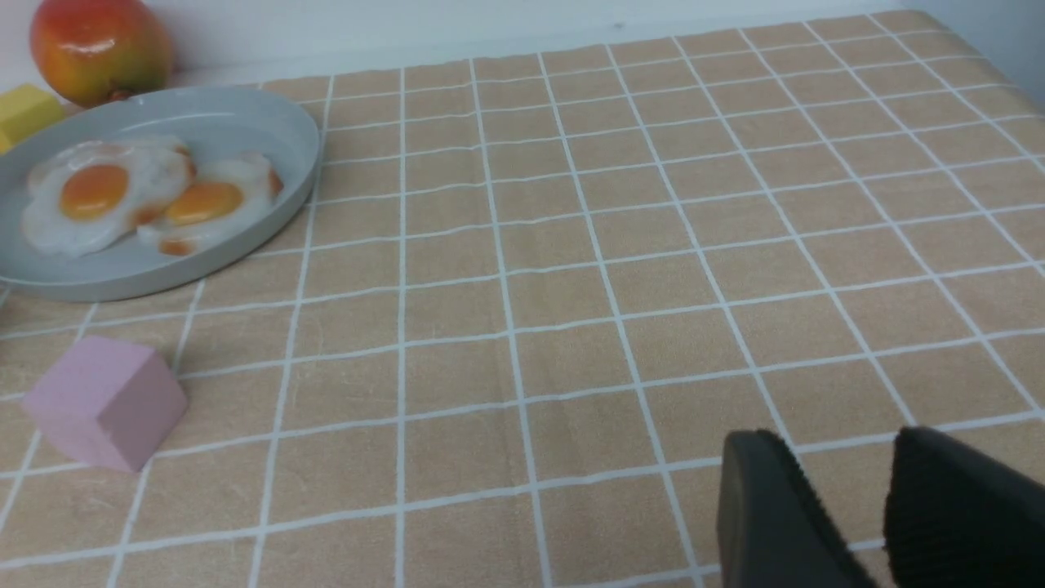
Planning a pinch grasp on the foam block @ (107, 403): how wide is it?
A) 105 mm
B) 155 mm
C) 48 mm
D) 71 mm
C)

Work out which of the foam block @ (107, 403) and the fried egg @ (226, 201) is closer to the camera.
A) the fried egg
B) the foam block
B)

